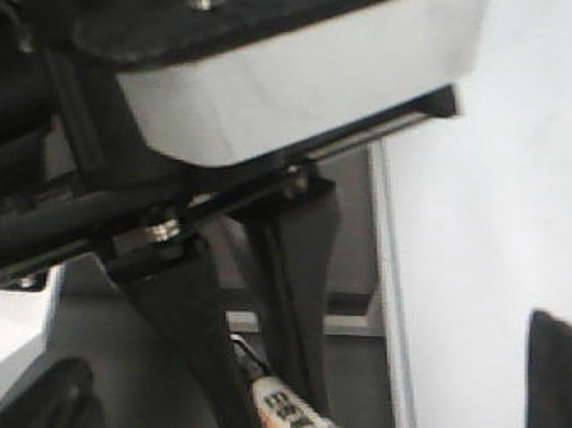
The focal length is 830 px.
- camera-to-pixel (403, 250) distance: 64.1 cm
- pixel (533, 97) / pixel (489, 372) distance: 19.8 cm
- closer: pixel (489, 372) or pixel (291, 75): pixel (291, 75)
- nearest to cam (pixel (44, 11)|pixel (282, 129)): pixel (282, 129)
- closer to camera (pixel (533, 97) vs pixel (447, 24)): pixel (447, 24)
- pixel (44, 11) → pixel (291, 75) length: 7.9 cm
- pixel (447, 24) to pixel (403, 250) dist: 49.7 cm
